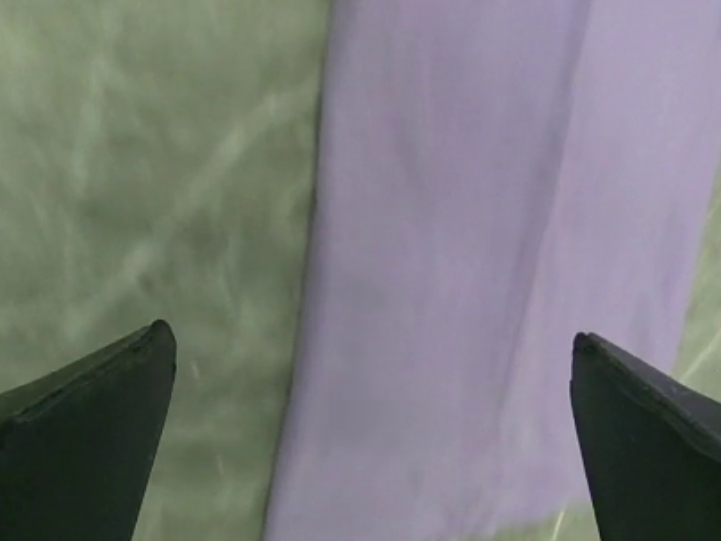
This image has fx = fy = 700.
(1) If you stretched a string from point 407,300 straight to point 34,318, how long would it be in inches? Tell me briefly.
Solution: Looks like 5.7 in.
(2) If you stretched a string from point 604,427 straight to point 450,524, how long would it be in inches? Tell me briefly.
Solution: Looks like 9.9 in.
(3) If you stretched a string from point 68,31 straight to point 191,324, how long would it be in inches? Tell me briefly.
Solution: Looks like 4.3 in.
